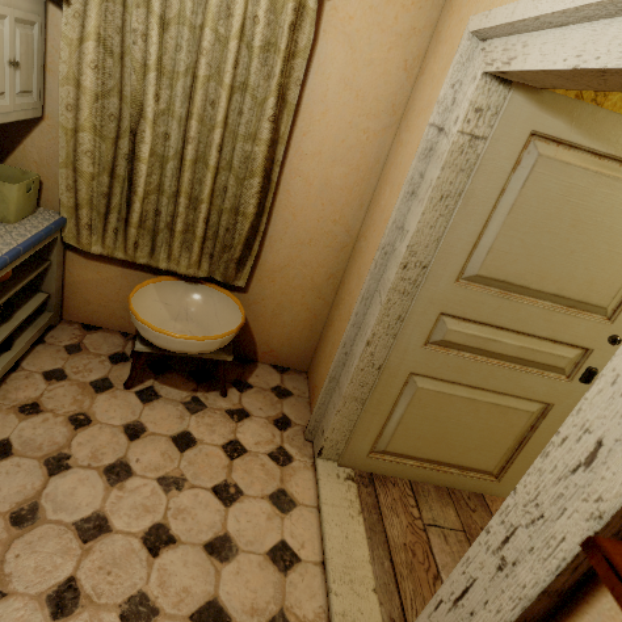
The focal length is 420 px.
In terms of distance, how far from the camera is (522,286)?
200cm

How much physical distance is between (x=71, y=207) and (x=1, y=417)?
3.98 feet

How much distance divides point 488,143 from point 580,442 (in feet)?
4.00

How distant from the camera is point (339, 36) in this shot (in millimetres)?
2146

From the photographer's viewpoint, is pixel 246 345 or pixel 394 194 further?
pixel 246 345

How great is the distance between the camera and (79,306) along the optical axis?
112 inches

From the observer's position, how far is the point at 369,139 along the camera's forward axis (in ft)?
7.97

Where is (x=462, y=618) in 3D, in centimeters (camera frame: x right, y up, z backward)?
(36, -73, -110)

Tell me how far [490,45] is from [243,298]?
199 cm

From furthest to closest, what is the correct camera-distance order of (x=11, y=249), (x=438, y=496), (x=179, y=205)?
(x=438, y=496)
(x=179, y=205)
(x=11, y=249)

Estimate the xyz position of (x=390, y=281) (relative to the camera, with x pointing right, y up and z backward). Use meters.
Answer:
(0.37, 0.15, -2.00)

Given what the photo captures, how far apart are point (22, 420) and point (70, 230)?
1.12 metres

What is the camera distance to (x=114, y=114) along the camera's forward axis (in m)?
2.20

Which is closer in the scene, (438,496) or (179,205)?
(179,205)

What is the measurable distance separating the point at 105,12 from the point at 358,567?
2942 mm

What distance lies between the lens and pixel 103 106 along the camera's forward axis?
2.17m

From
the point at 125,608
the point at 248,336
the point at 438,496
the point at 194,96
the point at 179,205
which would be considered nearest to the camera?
the point at 125,608

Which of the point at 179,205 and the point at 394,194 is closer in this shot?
the point at 394,194

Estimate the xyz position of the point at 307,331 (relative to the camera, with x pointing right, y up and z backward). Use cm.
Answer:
(-3, -14, -307)

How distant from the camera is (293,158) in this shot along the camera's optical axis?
2446 mm

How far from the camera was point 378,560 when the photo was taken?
7.06 ft

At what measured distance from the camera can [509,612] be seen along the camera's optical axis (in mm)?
897

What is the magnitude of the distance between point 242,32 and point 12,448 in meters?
2.35
